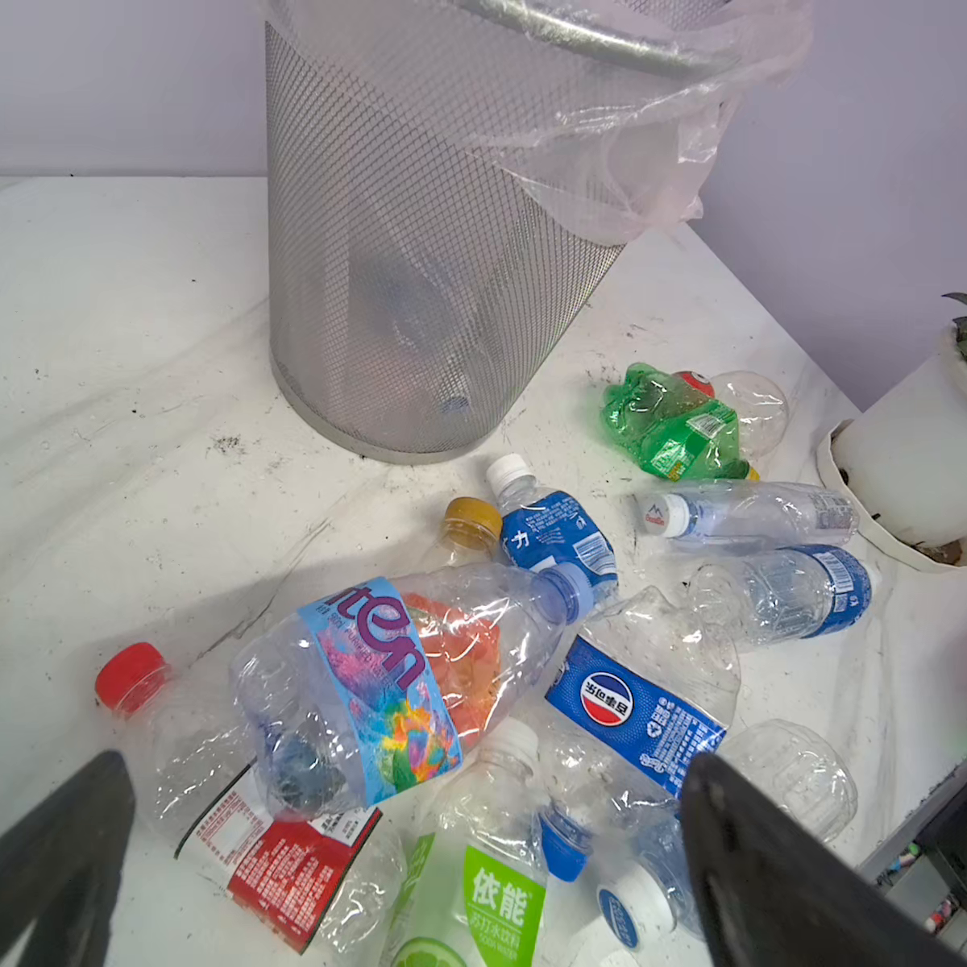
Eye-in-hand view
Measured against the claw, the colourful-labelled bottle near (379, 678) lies left.
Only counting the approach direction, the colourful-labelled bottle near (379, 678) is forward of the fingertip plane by 5 inches.
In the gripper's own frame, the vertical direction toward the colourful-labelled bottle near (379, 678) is down.
